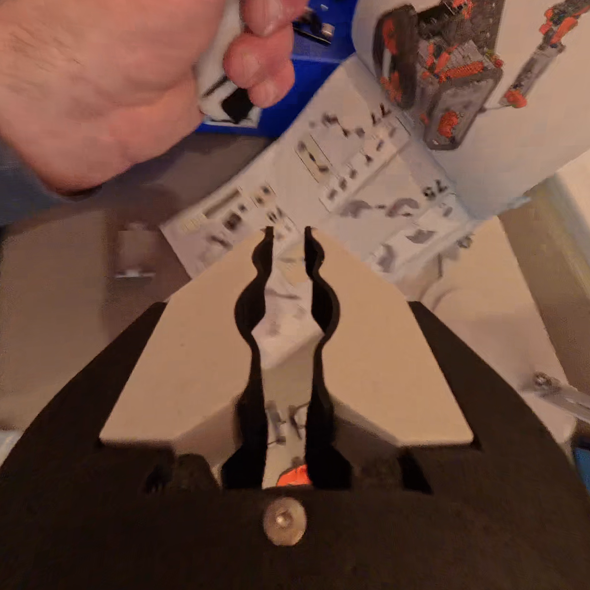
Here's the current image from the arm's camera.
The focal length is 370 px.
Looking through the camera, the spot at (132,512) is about 5.2 cm away.
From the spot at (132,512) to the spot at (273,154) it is 25.8 cm.
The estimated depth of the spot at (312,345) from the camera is 28.6 cm.
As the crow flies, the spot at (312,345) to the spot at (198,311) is 20.1 cm.
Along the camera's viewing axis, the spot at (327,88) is 22.6 cm out.
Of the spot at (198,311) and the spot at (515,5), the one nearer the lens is the spot at (198,311).
